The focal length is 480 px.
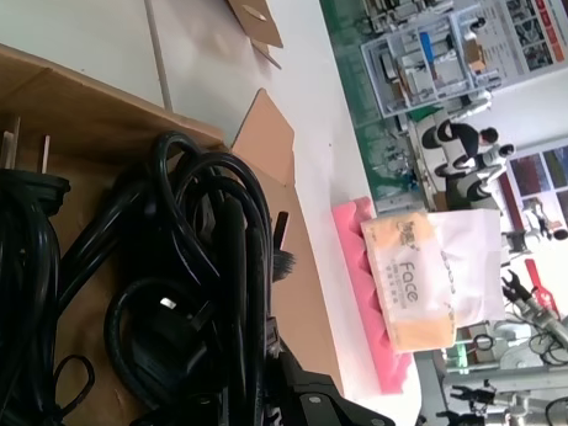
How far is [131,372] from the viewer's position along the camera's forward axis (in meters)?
0.181

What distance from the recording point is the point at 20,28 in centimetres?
21.5

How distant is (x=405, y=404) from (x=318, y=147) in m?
0.377

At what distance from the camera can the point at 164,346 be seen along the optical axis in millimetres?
177

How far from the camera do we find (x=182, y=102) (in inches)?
13.28

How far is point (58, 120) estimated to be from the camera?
0.180m

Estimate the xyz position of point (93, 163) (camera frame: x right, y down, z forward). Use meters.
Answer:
(-0.093, -0.024, 0.227)

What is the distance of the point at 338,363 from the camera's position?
19.06 inches

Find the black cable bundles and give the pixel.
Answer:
[93,265]

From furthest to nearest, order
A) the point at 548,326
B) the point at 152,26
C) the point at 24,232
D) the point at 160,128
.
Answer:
the point at 548,326 > the point at 152,26 > the point at 160,128 > the point at 24,232

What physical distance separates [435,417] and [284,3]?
9.050 ft

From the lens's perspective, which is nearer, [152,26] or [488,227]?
[152,26]

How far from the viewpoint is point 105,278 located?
21.3 cm

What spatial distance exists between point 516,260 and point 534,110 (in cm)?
155.2

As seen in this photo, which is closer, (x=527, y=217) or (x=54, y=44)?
(x=54, y=44)

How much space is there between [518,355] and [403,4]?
12.081ft

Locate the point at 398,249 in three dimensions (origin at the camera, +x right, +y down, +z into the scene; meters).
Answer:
(0.131, 0.041, 0.573)

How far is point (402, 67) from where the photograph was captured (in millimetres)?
5322
